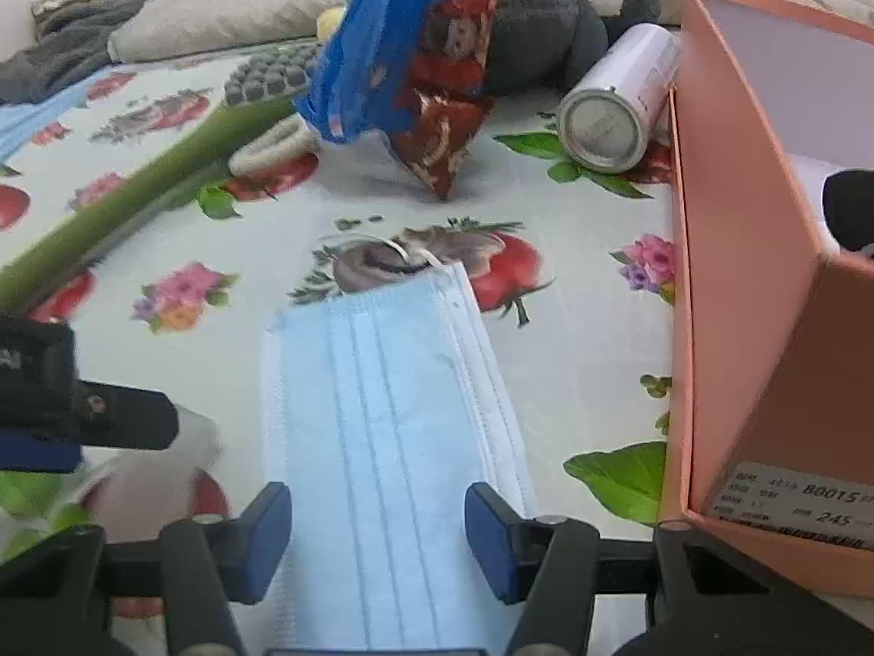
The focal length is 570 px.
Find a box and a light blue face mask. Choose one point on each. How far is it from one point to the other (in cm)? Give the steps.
Box: pixel (829, 374), depth: about 8.6 cm
Light blue face mask: pixel (382, 395), depth: about 22.5 cm
Offset across the image: about 8.8 cm
Depth offset = 22.5 - 8.6 = 13.9 cm
Straight-line distance = sqrt(offset across the image^2 + depth offset^2) = sqrt(8.8^2 + 13.9^2) = 16.5 cm
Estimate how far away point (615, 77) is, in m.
0.303
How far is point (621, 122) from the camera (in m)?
0.296
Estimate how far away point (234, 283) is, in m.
0.290
